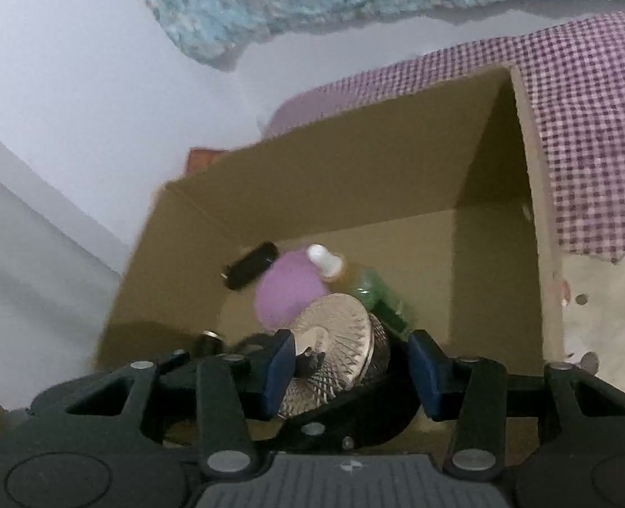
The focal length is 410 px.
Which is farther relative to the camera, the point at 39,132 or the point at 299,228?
the point at 39,132

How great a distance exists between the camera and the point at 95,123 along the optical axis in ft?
2.588

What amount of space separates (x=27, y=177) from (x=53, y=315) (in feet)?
1.499

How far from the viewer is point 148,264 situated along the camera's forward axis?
1.053ft

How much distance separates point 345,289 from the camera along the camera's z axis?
224 millimetres

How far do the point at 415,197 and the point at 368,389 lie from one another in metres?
0.206

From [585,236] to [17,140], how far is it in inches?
35.00

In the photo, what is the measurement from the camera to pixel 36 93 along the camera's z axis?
0.670 metres

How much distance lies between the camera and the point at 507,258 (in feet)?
0.831

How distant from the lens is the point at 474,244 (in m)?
0.274

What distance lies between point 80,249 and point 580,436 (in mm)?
1218

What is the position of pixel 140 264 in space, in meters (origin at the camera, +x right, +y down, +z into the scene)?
(-0.138, 0.009, 0.316)

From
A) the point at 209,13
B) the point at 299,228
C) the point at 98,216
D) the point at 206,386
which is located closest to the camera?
the point at 206,386

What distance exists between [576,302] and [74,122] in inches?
35.56

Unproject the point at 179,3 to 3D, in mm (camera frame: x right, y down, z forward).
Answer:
(-356, -629, 893)

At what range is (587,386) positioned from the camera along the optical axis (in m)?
0.073

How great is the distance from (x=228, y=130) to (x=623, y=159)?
101.6 centimetres

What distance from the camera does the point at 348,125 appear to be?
259 mm

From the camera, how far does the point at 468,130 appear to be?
23.4cm

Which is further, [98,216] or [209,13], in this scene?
[209,13]

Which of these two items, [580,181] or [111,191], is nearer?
[580,181]

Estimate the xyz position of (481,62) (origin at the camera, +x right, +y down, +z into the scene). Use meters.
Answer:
(0.168, -0.194, 0.367)

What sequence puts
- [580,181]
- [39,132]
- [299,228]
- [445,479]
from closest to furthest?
[445,479] → [580,181] → [299,228] → [39,132]
